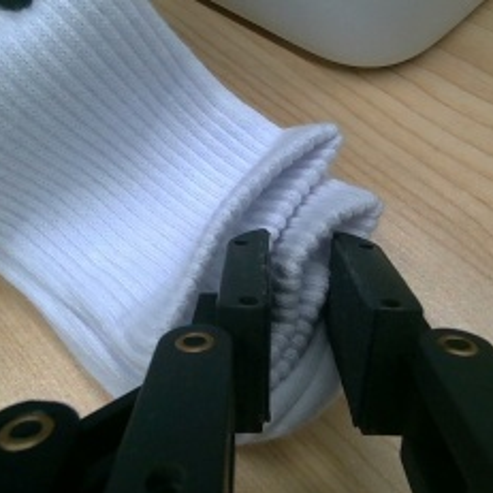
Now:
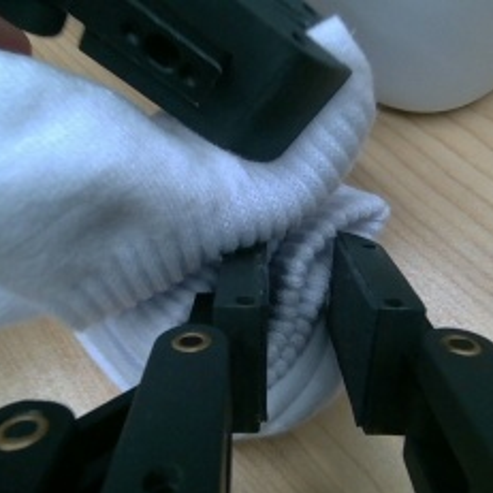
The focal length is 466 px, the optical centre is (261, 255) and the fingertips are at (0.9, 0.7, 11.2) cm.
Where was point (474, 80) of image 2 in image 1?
[415, 35]
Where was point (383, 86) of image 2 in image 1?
[324, 40]
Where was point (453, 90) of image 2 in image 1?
[395, 45]
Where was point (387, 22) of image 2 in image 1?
out of view
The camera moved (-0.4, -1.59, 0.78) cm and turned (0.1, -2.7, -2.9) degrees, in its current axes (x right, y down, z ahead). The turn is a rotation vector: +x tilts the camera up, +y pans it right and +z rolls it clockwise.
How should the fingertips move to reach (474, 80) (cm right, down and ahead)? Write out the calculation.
In image 1: (415, 35)
Lens distortion: small
Without the rotation = (415, 35) rotated by (-0.1, 2.7, 2.9) degrees = (451, 41)
Shift in y = 41 − 80 = -39 px
Pixels from centre = 41 − 255 = -214 px
Depth = (focal length × move down − pixels from centre × move ahead) ÷ shift = (466 × (-1.59) − (-214) × 0.78) ÷ (-39) = (-740.94 − (-166.92)) ÷ (-39) = -574.02 ÷ (-39) = 14.7 cm
Right of the camera = (x − centre x) × depth ÷ focal length = (474 − 261) × 14.7 ÷ 466 = 6.7 cm
Down from the camera = (y − centre y) × depth ÷ focal length = (80 − 255) × 14.7 ÷ 466 = -5.5 cm
Offset = (right, down, depth) − fingertips = (6.7, -5.5, 14.7) − (0.9, 0.7, 11.2) = (5.8, -6.2, 3.5) cm
Between the fingers? no
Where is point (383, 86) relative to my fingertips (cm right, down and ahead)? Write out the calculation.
In image 1: (324, 40)
Lens distortion: small
Without the rotation = (324, 40) rotated by (-0.1, 2.7, 2.9) degrees = (357, 43)
Shift in y = 43 − 86 = -43 px
Pixels from centre = 43 − 255 = -212 px
Depth = (focal length × move down − pixels from centre × move ahead) ÷ shift = (466 × (-1.59) − (-212) × 0.78) ÷ (-43) = (-740.94 − (-165.36)) ÷ (-43) = -575.58 ÷ (-43) = 13.4 cm
Right of the camera = (x − centre x) × depth ÷ focal length = (383 − 261) × 13.4 ÷ 466 = 3.5 cm
Down from the camera = (y − centre y) × depth ÷ focal length = (86 − 255) × 13.4 ÷ 466 = -4.9 cm
Offset = (right, down, depth) − fingertips = (3.5, -4.9, 13.4) − (0.9, 0.7, 11.2) = (2.6, -5.6, 2.2) cm
Between the fingers? no
